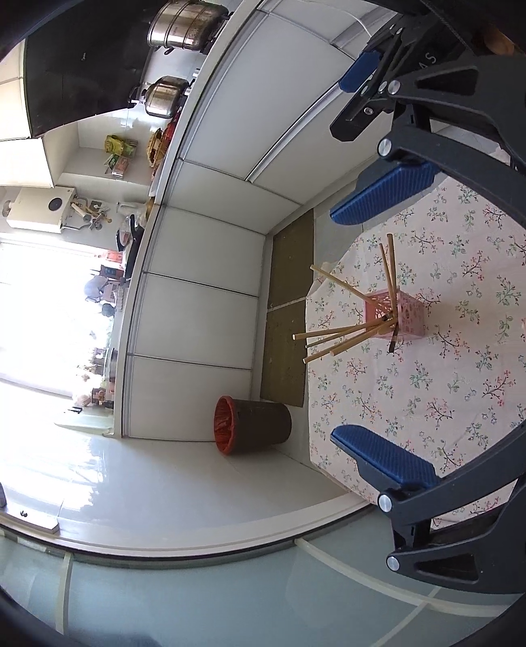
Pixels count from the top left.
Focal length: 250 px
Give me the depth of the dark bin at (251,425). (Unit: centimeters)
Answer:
98.7 cm
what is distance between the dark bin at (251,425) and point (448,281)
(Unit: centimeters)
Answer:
89.5 cm
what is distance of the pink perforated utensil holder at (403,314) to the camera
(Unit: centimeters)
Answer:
35.1 cm
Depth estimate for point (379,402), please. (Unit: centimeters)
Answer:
44.8 cm
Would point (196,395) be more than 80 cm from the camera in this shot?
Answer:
yes
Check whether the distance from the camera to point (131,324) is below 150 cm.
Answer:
yes
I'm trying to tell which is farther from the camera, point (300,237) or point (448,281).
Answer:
point (300,237)
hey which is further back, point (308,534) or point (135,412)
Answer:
point (135,412)
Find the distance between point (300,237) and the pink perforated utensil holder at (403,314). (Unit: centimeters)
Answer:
104.7 cm
